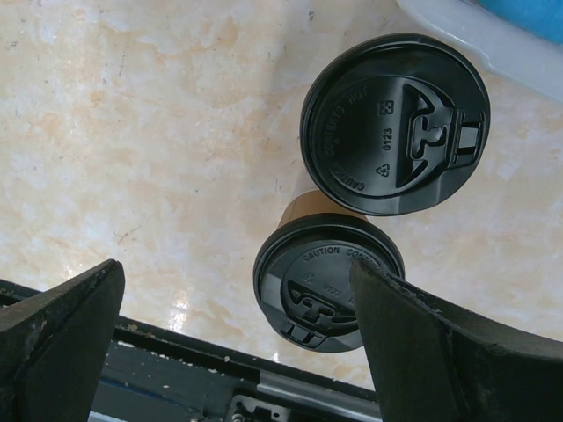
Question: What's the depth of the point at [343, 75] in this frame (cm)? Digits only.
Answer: 18

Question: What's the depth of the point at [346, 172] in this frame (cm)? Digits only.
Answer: 20

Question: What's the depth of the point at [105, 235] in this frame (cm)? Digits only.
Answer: 33

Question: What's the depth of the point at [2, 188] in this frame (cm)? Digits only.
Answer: 32

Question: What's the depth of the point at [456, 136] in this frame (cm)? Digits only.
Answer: 18

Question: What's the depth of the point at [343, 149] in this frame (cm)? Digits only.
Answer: 19

